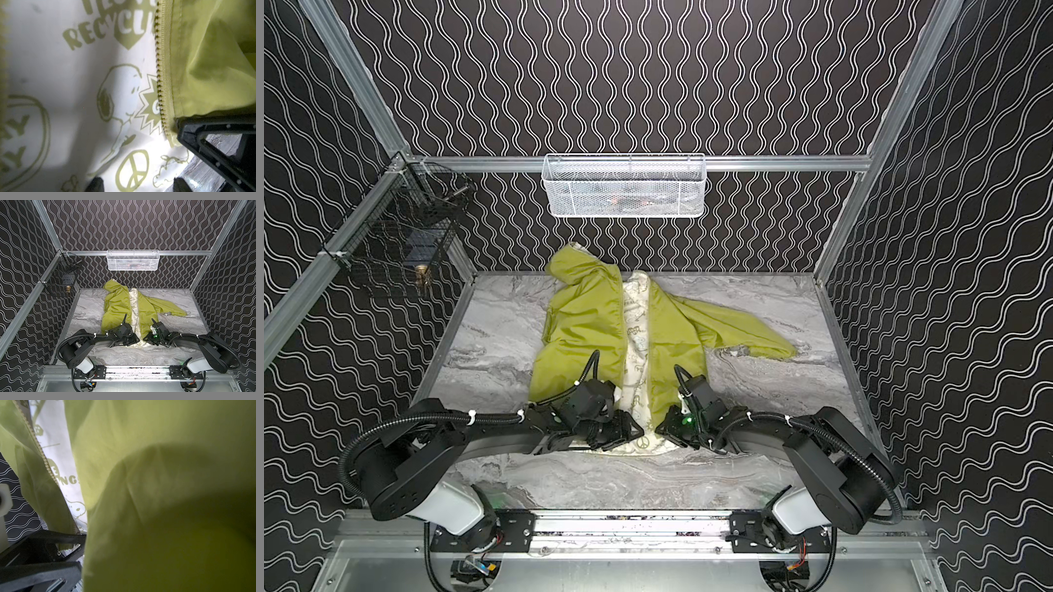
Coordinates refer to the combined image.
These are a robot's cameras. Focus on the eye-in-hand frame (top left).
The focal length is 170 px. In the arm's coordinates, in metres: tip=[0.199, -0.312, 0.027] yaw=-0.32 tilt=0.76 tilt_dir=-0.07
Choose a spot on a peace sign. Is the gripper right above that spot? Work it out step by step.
Peace sign: pixel (131, 171)
Going straight down, the gripper lands at: (117, 168)
Gap right in the picture ≈ 0.011 m
Gap up in the picture ≈ -0.008 m
Picture right, in the arm's axes = (cos(yaw), sin(yaw)) = (cos(-0.32), sin(-0.32)) = (0.949, -0.315)
Picture up, in the arm's axes = (-sin(yaw), cos(yaw)) = (0.315, 0.949)
Move = gap right * picture right + gap up * picture up = 0.011 * (0.949, -0.315) + (-0.008) * (0.315, 0.949) = (0.008, -0.011) m
New position = tip + move = (0.199, -0.312) + (0.008, -0.011) = (0.207, -0.323) m
Distance to move = sqrt(0.008^2 + (-0.011)^2) = 0.014 m
Lined up (within 0.02 m)? 0.014 < 0.02, so yes
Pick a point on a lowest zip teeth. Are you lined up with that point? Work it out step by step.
Lowest zip teeth: pixel (164, 91)
Going straight down, the gripper lands at: (117, 168)
Gap right in the picture ≈ 0.036 m
Gap up in the picture ≈ 0.041 m
Picture right, in the arm's axes = (cos(yaw), sin(yaw)) = (cos(-0.32), sin(-0.32)) = (0.949, -0.315)
Picture up, in the arm's axes = (-sin(yaw), cos(yaw)) = (0.315, 0.949)
Move = gap right * picture right + gap up * picture up = 0.036 * (0.949, -0.315) + 0.041 * (0.315, 0.949) = (0.047, 0.028) m
New position = tip + move = (0.199, -0.312) + (0.047, 0.028) = (0.246, -0.284) m
Distance to move = sqrt(0.047^2 + 0.028^2) = 0.055 m
Lined up (within 0.02 m)? 0.055 >= 0.02, so no
